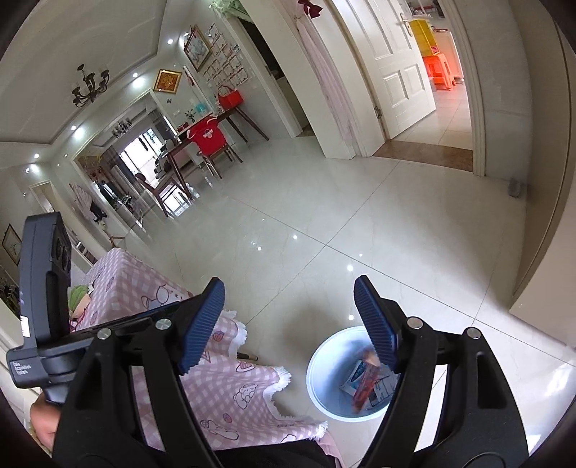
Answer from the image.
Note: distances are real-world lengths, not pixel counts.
point-to-point distance the spot at column 350, row 249–the spot at column 282, row 117: 2.13 m
closer to camera (the spot at column 328, row 122 vs the spot at column 350, row 249): The spot at column 350, row 249
the spot at column 282, row 117 camera distance: 2.57 m
the spot at column 371, row 153 vs the spot at column 309, row 381 closest: The spot at column 309, row 381
spatial distance the spot at column 309, row 381 to the spot at column 160, row 131: 5.58 m
extra camera distance the spot at column 160, row 131 compared to the spot at column 298, row 157: 2.16 m
